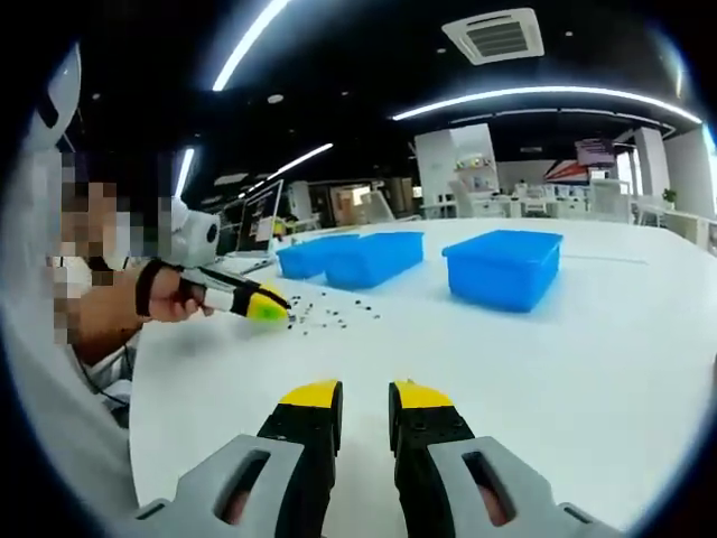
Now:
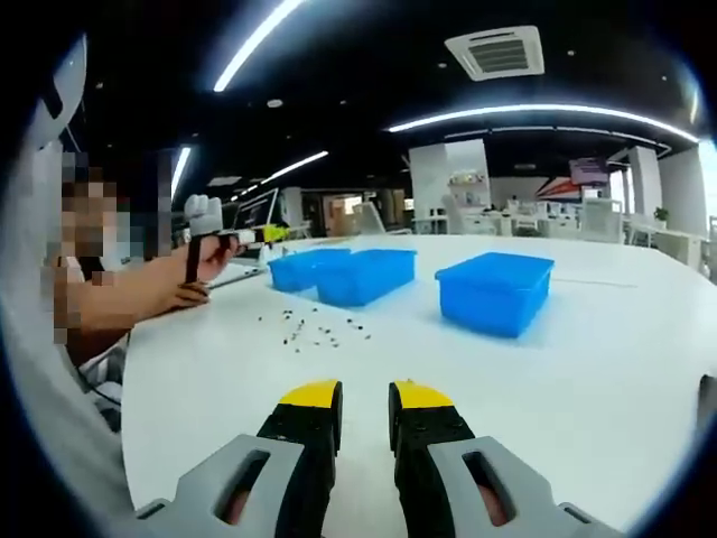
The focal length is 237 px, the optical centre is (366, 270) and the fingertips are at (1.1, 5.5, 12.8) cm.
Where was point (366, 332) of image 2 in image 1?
[374, 312]
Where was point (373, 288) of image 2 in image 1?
[382, 271]
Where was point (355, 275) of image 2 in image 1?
[364, 259]
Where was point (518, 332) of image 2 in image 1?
[528, 307]
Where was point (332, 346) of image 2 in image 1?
[340, 327]
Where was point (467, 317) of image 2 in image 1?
[477, 294]
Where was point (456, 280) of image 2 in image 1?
[464, 257]
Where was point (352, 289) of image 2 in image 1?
[361, 273]
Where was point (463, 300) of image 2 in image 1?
[472, 278]
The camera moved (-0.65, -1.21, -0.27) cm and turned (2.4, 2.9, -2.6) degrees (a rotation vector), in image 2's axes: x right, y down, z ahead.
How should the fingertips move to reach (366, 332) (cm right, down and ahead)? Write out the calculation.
In image 1: (374, 312)
Lens distortion: small
Without the rotation = (374, 312) rotated by (-2.4, -2.9, 2.6) degrees = (360, 322)
Shift in y = 322 - 332 = -10 px
Pixels from centre = 322 - 270 = 52 px
Depth = (focal length * move down - pixels from centre * move ahead) / shift = (237 * (-1.21) - 52 * (-0.27)) / (-10) = (-286.77 - (-14.04)) / (-10) = -272.73 / (-10) = 27.3 cm
Right of the camera ≈ 0.0 cm
Down from the camera ≈ 7.4 cm
Offset = (right, down, depth) - fingertips = (0.0, 7.4, 27.3) - (1.1, 5.5, 12.8) = (-1.1, 1.9, 14.5) cm
Between the fingers? no
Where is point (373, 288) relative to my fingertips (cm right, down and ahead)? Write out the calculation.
In image 1: (382, 271)
Lens distortion: small
Without the rotation = (382, 271) rotated by (-2.4, -2.9, 2.6) degrees = (370, 281)
Shift in y = 281 - 288 = -7 px, too small to triangulate
Depth by eye ≈ 36.1 cm
Right of the camera = (x - centre x) * depth / focal length = (373 - 366) * 36.1 / 237 = 1.1 cm
Down from the camera = (y - centre y) * depth / focal length = (288 - 270) * 36.1 / 237 = 2.7 cm
Offset = (right, down, depth) - fingertips = (1.1, 2.7, 36.1) - (1.1, 5.5, 12.8) = (0.0, -2.8, 23.3) cm
Between the fingers? no
